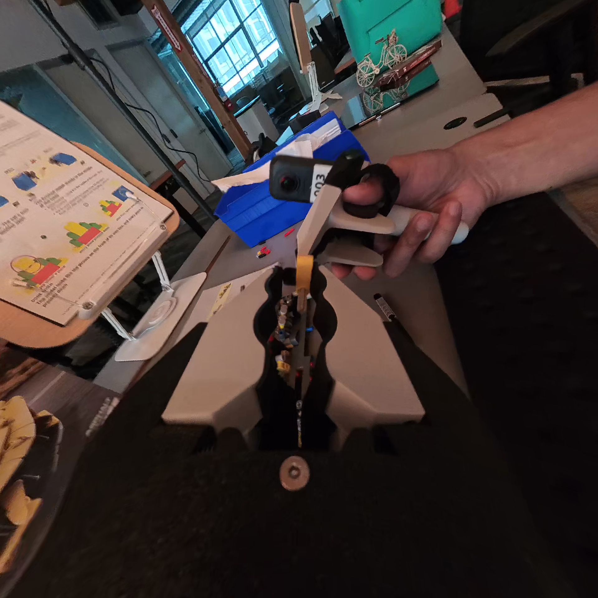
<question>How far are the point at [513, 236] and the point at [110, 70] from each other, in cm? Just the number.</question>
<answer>579</answer>
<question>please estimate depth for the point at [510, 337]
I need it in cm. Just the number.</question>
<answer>17</answer>
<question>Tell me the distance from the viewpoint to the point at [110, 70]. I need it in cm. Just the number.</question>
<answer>379</answer>
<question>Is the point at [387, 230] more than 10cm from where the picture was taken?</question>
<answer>yes</answer>
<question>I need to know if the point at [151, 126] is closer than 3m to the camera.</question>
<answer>no</answer>
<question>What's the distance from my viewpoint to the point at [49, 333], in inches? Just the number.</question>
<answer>14</answer>
